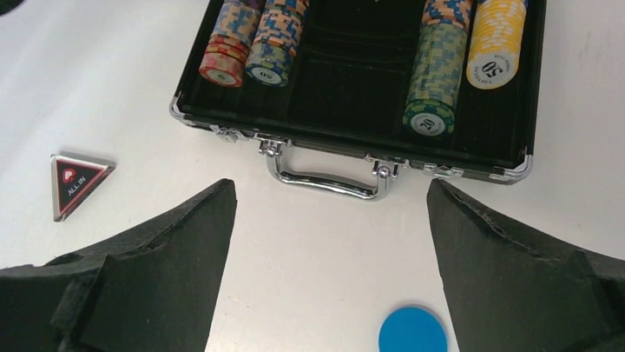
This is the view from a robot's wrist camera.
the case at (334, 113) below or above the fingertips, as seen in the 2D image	above
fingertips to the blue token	7.4 inches
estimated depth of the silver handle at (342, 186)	12.3 inches
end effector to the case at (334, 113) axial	5.8 inches
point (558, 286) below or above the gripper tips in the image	below
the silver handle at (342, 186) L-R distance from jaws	right: 0.3 inches
